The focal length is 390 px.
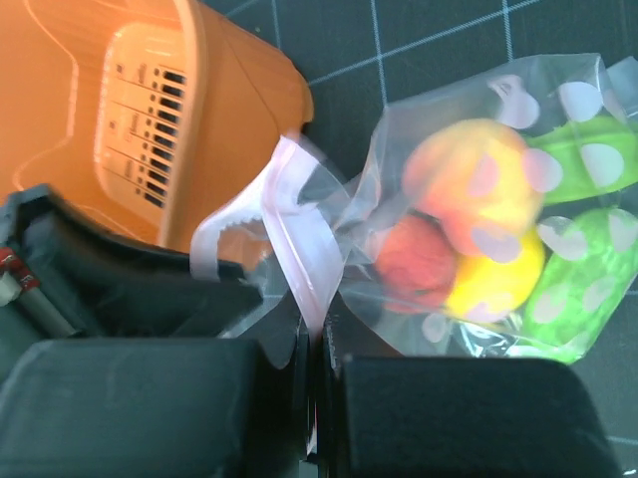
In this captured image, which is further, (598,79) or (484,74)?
(484,74)

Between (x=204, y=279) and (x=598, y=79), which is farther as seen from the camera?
(x=598, y=79)

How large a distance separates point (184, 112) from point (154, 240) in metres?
0.284

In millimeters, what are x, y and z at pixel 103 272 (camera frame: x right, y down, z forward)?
(-92, 14, 165)

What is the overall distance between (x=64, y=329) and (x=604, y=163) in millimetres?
310

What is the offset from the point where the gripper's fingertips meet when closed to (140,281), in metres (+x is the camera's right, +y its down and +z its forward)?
(-0.079, 0.001, 0.027)

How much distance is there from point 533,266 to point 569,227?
3.3 cm

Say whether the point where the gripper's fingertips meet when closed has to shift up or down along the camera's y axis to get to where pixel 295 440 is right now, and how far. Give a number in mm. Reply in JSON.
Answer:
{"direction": "down", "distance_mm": 17}

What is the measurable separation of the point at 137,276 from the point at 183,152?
10.7 cm

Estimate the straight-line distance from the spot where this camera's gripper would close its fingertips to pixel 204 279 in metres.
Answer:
0.072

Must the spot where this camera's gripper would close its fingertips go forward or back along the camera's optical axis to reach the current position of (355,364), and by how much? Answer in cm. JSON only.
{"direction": "back", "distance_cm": 11.5}

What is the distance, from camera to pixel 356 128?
0.369 meters

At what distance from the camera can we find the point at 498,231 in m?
0.251

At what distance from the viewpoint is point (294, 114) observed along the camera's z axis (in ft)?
1.168

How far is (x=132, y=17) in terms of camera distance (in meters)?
0.468

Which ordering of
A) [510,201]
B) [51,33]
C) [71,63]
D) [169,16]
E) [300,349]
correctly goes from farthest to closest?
[71,63]
[51,33]
[169,16]
[510,201]
[300,349]

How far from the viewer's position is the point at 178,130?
25.1 cm

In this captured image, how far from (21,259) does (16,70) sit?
18.01 inches

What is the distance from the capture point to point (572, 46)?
273 millimetres

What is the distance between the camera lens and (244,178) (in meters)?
0.326

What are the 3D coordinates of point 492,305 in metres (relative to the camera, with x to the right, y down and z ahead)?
(0.117, 0.045, 0.264)

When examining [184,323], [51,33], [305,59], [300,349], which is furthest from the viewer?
[51,33]

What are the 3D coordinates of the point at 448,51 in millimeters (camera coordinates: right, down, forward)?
(105, -154, 318)

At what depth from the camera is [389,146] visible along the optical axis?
0.343 meters

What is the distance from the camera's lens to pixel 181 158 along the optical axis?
25.5 centimetres

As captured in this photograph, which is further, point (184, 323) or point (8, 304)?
point (184, 323)

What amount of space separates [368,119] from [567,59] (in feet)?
0.520
